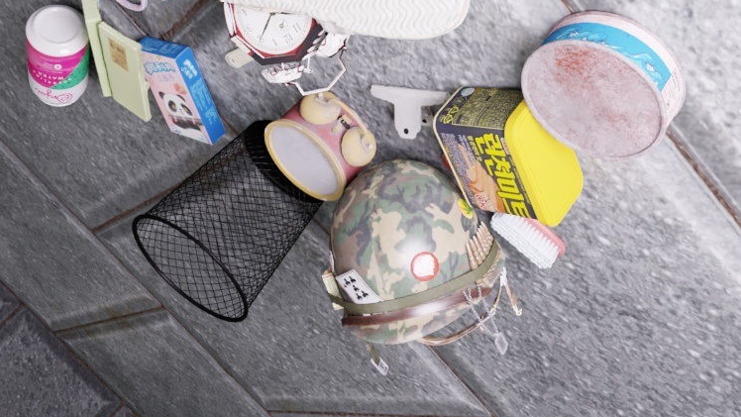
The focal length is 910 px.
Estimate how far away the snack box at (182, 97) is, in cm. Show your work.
Endpoints: (158, 38), (202, 142)
Physical size: about 15.5 cm
Size in pixels = sqrt((202 - 158)^2 + (142 - 38)^2) = 113 px
Distance from the camera = focal length * physical size / size in pixels = 910 * 15.5 / 113 = 124.8 cm
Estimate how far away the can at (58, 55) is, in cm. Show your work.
Endpoints: (56, 4), (60, 107)
Physical size: about 15.3 cm
Size in pixels = sqrt((60 - 56)^2 + (107 - 4)^2) = 103 px
Distance from the camera = focal length * physical size / size in pixels = 910 * 15.3 / 103 = 135.2 cm
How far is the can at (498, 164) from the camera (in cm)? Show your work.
Endpoints: (449, 95), (561, 221)
Physical size: about 16.6 cm
Size in pixels = sqrt((561 - 449)^2 + (221 - 95)^2) = 169 px
Distance from the camera = focal length * physical size / size in pixels = 910 * 16.6 / 169 = 89.4 cm
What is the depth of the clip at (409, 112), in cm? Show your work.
Endpoints: (370, 88), (448, 96)
Physical size: about 8.4 cm
Size in pixels = sqrt((448 - 370)^2 + (96 - 88)^2) = 78 px
Distance from the camera = focal length * physical size / size in pixels = 910 * 8.4 / 78 = 98.0 cm
